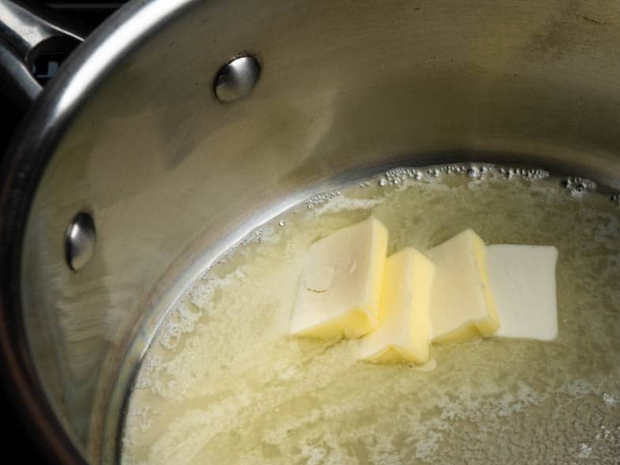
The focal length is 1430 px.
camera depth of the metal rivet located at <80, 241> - 31.5 cm
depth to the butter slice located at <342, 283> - 33.9 cm
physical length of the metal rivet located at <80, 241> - 1.2 cm
